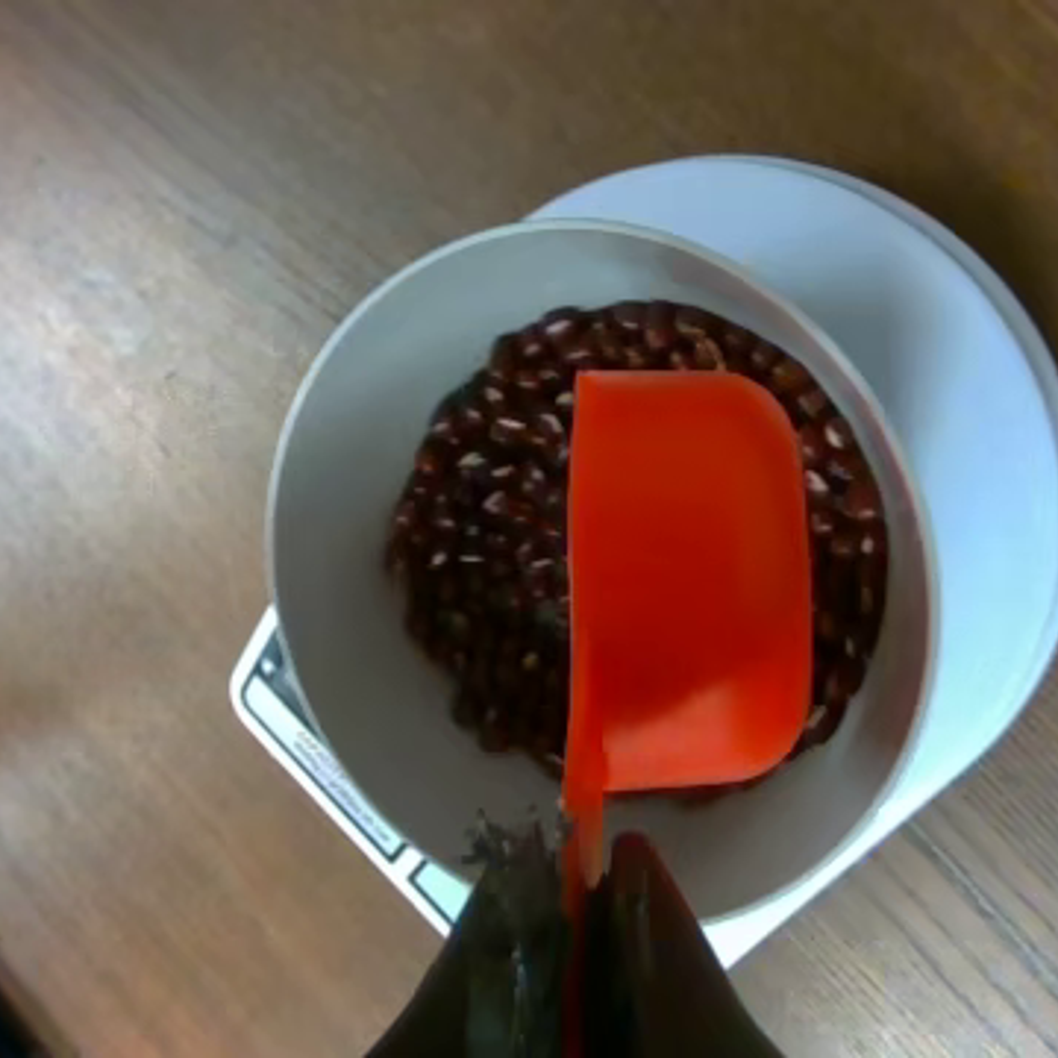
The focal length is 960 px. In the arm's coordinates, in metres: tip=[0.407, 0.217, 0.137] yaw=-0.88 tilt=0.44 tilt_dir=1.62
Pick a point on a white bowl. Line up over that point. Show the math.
White bowl: pixel (345, 442)
Where the gripper would land: (809, 577)
Gap right in the image ≈ -0.080 m
Gap up in the image ≈ 0.035 m
Image right, in the arm's axes = (cos(yaw), sin(yaw)) = (cos(-0.88), sin(-0.88)) = (0.637, -0.771)
Image up, in the arm's axes = (-sin(yaw), cos(yaw)) = (0.771, 0.637)
Move = gap right · image right + gap up · image up = -0.080 · (0.637, -0.771) + 0.035 · (0.771, 0.637) = (-0.024, 0.084) m
Goal = tip + move = (0.407, 0.217) + (-0.024, 0.084) = (0.383, 0.301) m
Distance to move = √((-0.024)² + 0.084²) = 0.087 m
Lined up to begin with (within 0.02 m)? 0.087 ≥ 0.02, so no
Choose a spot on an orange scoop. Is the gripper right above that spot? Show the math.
Orange scoop: pixel (689, 574)
Where the gripper would land: (809, 577)
Gap right in the image ≈ 0.002 m
Gap up in the image ≈ 0.027 m
Image right, in the arm's axes = (cos(yaw), sin(yaw)) = (cos(-0.88), sin(-0.88)) = (0.637, -0.771)
Image up, in the arm's axes = (-sin(yaw), cos(yaw)) = (0.771, 0.637)
Move = gap right · image right + gap up · image up = 0.002 · (0.637, -0.771) + 0.027 · (0.771, 0.637) = (0.022, 0.016) m
Goal = tip + move = (0.407, 0.217) + (0.022, 0.016) = (0.429, 0.233) m
Distance to move = √(0.022² + 0.016²) = 0.027 m
Lined up (within 0.02 m)? 0.027 ≥ 0.02, so no
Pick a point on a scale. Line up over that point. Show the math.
Scale: pixel (1000, 474)
Where the gripper would land: (809, 577)
Gap right in the image ≈ 0.039 m
Gap up in the image ≈ 0.031 m
Image right, in the arm's axes = (cos(yaw), sin(yaw)) = (cos(-0.88), sin(-0.88)) = (0.637, -0.771)
Image up, in the arm's axes = (-sin(yaw), cos(yaw)) = (0.771, 0.637)
Move = gap right · image right + gap up · image up = 0.039 · (0.637, -0.771) + 0.031 · (0.771, 0.637) = (0.049, -0.010) m
Goal = tip + move = (0.407, 0.217) + (0.049, -0.010) = (0.456, 0.207) m
Distance to move = √(0.049² + (-0.010)²) = 0.050 m
Lined up to begin with (within 0.02 m)? 0.050 ≥ 0.02, so no
